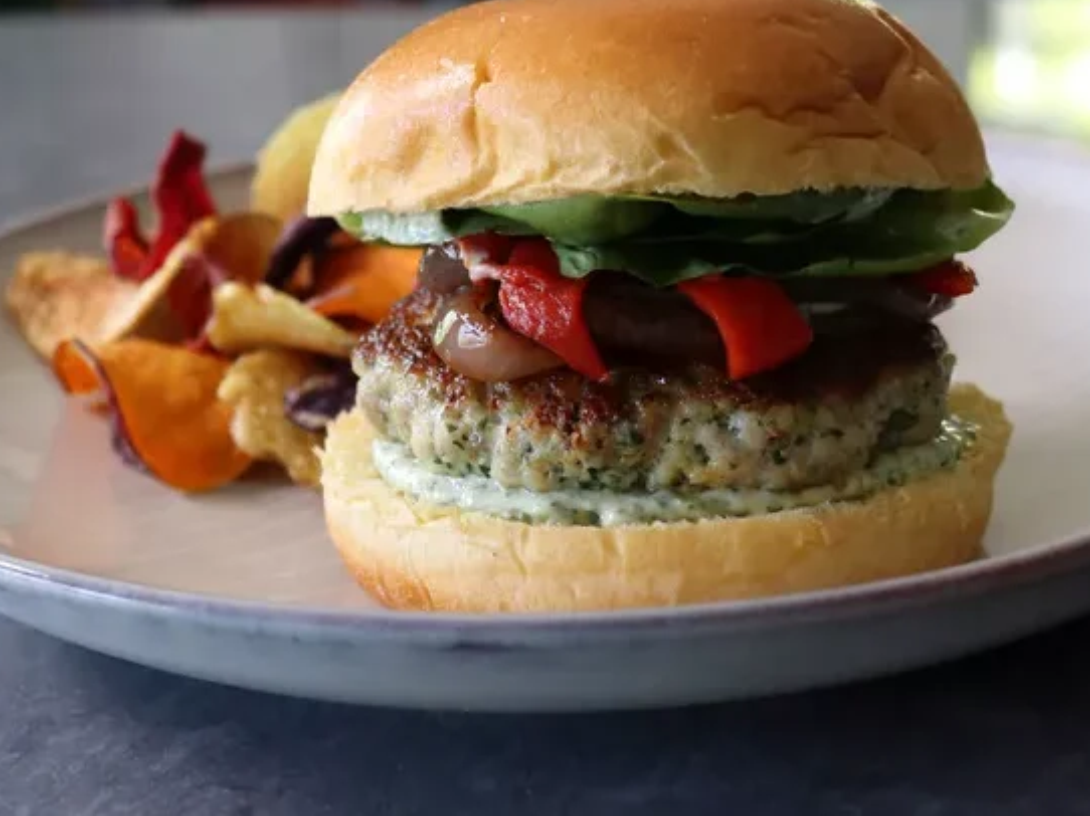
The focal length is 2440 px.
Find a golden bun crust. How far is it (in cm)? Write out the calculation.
Location: (648, 555)
Opposite edges: (340, 549), (986, 519)
Span in pixels = √((986 - 340)² + (549 - 519)²) = 647 px
True span ≈ 10.1 cm
Distance from the camera = focal length · true span / span in pixels = 2440 · 10.1 / 647 = 38.1 cm
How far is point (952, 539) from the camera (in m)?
0.39
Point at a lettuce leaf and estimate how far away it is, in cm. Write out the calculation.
Location: (745, 236)
Opposite edges: (352, 230), (1004, 224)
Span in pixels = √((1004 - 352)² + (230 - 224)²) = 652 px
True span ≈ 10.3 cm
Distance from the camera = focal length · true span / span in pixels = 2440 · 10.3 / 652 = 38.5 cm
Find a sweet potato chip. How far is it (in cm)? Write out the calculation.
Location: (159, 409)
Opposite edges: (71, 340), (240, 475)
Span in pixels = √((240 - 71)² + (475 - 340)²) = 216 px
True span ≈ 4.2 cm
Distance from the camera = focal length · true span / span in pixels = 2440 · 4.2 / 216 = 47.4 cm
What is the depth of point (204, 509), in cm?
45.7
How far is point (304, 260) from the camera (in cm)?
51.5
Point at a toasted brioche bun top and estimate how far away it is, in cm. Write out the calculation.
Location: (646, 99)
Opposite edges: (332, 117), (954, 81)
Span in pixels = √((954 - 332)² + (117 - 81)²) = 623 px
True span ≈ 9.7 cm
Distance from the camera = focal length · true span / span in pixels = 2440 · 9.7 / 623 = 38.0 cm
